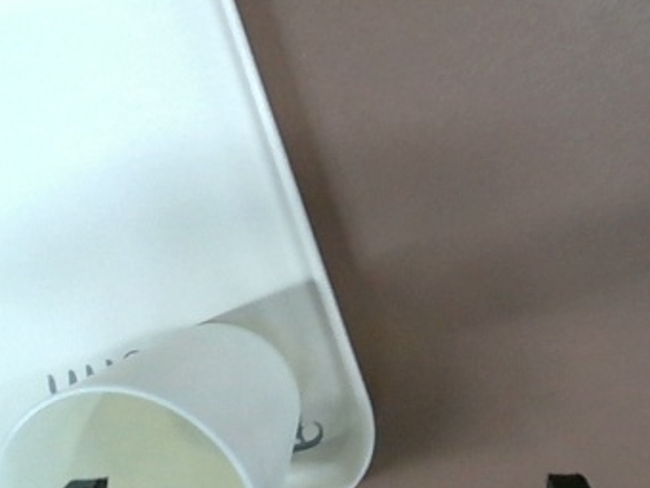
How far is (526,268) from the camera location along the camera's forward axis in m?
0.25

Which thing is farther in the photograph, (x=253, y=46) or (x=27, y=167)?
(x=27, y=167)

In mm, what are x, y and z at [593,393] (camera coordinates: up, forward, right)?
(-52, 253, 94)

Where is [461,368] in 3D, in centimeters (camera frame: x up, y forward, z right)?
(-4.4, 26.1, 4.9)

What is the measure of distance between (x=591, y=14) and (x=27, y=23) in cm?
19.0

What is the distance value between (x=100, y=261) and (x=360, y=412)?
0.356 ft

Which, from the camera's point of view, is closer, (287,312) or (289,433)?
(289,433)

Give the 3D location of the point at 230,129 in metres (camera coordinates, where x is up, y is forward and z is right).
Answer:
(0.039, 0.254, -0.032)

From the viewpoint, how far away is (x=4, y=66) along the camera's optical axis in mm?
264

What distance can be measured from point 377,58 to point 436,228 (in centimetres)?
6.1

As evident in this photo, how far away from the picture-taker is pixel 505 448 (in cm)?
26.4

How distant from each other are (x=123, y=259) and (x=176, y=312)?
2.7cm

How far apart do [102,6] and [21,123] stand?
0.05 m

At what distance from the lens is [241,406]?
0.21 m

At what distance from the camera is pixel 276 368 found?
0.843 ft

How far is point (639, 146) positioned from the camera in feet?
0.76

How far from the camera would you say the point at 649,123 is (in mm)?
231

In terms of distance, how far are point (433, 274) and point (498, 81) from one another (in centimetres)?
6.9

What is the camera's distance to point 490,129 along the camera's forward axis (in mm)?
241

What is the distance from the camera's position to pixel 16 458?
0.21 meters

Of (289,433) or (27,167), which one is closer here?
(289,433)
